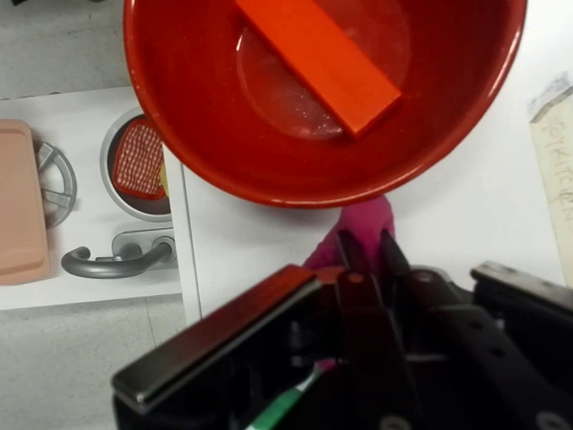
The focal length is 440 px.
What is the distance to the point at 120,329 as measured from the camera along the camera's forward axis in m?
1.128

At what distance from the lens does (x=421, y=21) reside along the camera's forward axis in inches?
7.41

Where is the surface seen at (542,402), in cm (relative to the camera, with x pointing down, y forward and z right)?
(3.1, 7.3, 4.3)

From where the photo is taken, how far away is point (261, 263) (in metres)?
0.247

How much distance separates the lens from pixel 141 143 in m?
0.623

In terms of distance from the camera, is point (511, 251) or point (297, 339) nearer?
point (297, 339)

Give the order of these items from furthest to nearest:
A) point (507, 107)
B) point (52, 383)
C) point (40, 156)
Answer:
point (52, 383) > point (40, 156) > point (507, 107)

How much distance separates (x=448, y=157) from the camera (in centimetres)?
23.6

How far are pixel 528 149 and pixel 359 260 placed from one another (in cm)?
14.7

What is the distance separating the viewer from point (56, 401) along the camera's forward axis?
3.793 ft

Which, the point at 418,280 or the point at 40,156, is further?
the point at 40,156

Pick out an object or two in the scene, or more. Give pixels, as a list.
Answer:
- orange block [327,65]

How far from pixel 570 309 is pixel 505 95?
0.520 ft

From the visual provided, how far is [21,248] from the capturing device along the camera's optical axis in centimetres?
61.7

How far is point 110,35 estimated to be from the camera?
1050 mm

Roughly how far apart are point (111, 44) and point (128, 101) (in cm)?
54.0

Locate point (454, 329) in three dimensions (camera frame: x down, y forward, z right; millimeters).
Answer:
(25, 96, 37)

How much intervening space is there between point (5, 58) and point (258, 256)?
113.1 cm
